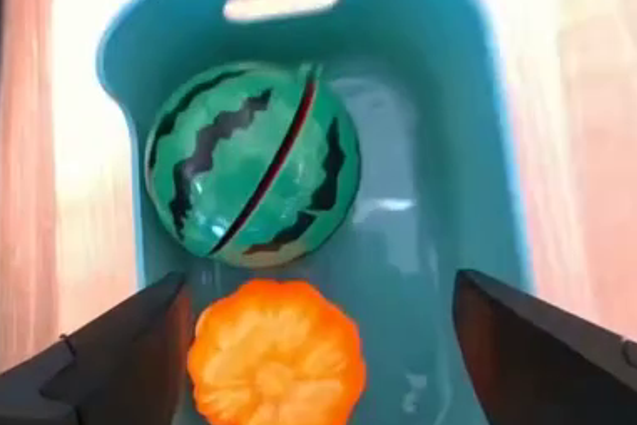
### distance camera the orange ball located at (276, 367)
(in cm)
It's about 13.9 cm away.

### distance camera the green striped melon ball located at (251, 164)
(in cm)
It's about 13.3 cm away.

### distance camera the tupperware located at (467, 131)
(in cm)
It's about 14.9 cm away.

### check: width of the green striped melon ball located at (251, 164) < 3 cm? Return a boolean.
False

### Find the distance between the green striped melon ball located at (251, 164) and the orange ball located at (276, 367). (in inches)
Roughly 2.0 in in a straight line.

